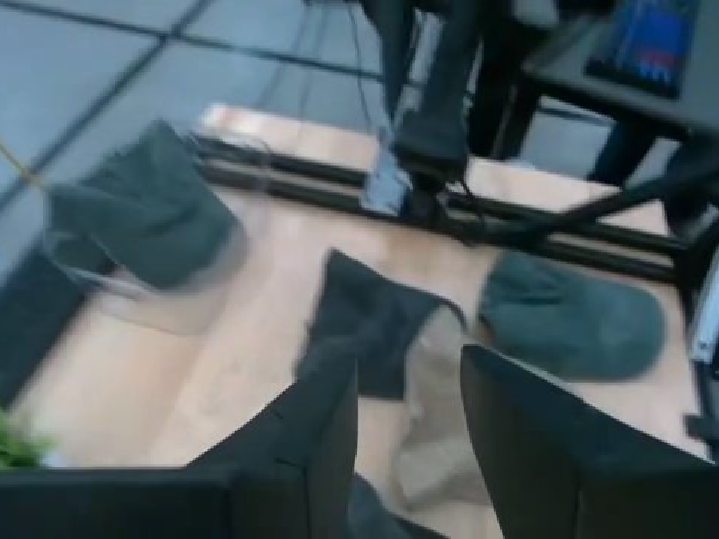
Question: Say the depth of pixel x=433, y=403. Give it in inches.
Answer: 19.1

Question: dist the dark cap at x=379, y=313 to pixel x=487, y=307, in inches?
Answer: 5.3

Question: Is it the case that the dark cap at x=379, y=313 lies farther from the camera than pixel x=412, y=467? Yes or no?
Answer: yes

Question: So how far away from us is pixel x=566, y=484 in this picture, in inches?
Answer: 2.4

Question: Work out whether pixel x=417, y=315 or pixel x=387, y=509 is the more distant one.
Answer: pixel x=417, y=315

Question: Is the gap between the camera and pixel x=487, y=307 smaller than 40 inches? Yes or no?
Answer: yes

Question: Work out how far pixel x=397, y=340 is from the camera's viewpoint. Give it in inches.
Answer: 20.5

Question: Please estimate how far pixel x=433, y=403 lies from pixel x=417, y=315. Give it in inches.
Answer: 4.0

